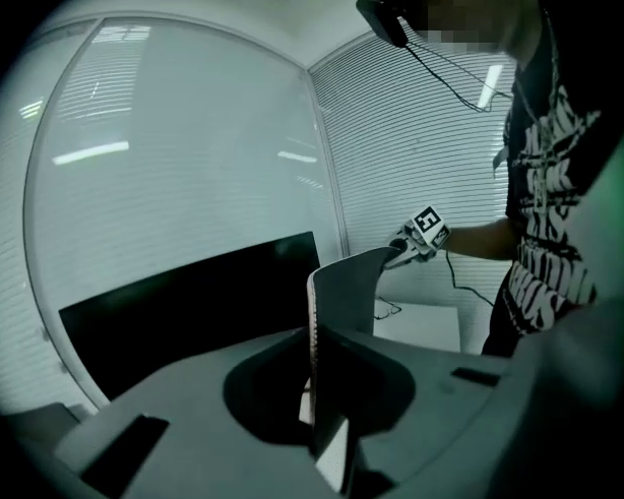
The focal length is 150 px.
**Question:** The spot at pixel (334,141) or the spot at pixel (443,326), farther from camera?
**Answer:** the spot at pixel (334,141)

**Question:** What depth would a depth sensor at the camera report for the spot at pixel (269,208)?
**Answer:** 0.575 meters

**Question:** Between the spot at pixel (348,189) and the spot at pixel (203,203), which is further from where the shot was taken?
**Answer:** the spot at pixel (348,189)

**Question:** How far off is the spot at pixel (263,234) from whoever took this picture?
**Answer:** 0.553 meters

